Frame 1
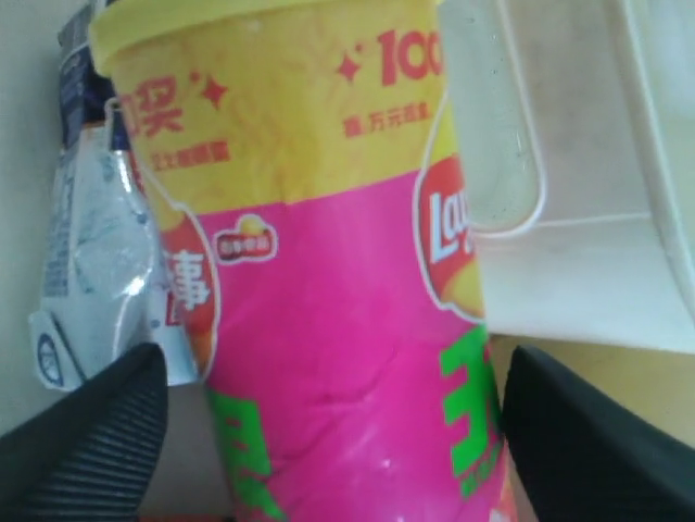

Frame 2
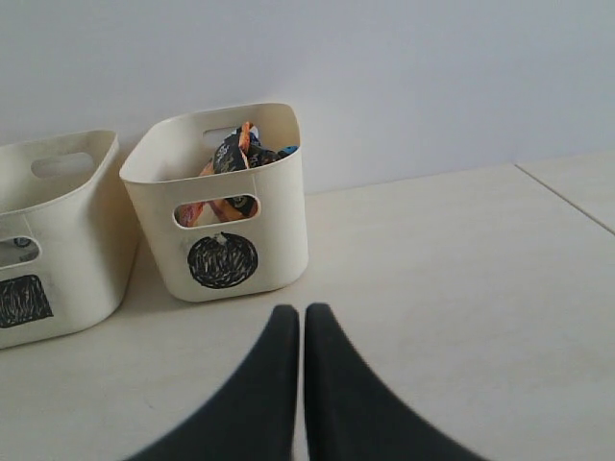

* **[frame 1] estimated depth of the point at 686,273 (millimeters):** 110
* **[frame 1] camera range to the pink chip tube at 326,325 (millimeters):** 93
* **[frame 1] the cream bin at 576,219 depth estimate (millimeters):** 120
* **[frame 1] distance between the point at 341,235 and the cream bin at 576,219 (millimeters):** 59
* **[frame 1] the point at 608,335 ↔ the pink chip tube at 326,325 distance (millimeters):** 84
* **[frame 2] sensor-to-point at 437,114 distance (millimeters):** 649
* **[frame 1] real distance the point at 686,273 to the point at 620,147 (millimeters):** 29
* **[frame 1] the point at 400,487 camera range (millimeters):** 101
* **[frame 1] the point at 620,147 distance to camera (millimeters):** 109
